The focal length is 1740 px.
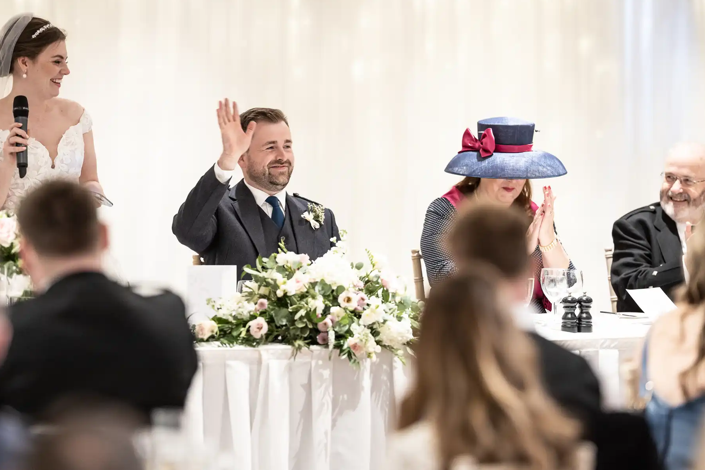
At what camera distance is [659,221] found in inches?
353

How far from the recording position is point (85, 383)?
12.5ft

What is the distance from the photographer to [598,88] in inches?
511

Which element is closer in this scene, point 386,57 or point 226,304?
point 226,304

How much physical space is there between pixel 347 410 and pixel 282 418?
25 centimetres

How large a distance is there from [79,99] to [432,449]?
9.21 m

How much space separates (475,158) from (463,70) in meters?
4.35

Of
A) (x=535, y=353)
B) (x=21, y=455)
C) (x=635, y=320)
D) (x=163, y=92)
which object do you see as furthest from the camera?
(x=163, y=92)

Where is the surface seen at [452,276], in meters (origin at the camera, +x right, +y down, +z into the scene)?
(0.17, 0.07, 3.04)

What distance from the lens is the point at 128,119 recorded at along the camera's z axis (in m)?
11.9

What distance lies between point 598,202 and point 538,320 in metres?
5.96

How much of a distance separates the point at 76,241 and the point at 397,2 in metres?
8.72

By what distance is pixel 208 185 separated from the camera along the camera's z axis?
771 cm

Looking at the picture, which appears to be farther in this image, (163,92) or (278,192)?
(163,92)

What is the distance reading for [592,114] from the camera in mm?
12988

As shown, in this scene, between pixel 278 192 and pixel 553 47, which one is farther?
pixel 553 47

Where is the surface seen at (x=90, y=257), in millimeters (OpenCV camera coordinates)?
(-618, 53, 4112)

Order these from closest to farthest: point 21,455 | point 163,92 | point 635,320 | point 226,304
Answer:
point 21,455 < point 226,304 < point 635,320 < point 163,92

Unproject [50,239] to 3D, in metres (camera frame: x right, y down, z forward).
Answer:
(-0.71, 0.01, 4.08)

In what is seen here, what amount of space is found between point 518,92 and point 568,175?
0.73 metres

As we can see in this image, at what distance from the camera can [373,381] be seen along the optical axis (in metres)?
6.23

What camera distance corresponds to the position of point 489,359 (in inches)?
113

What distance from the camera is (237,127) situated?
7.74 m
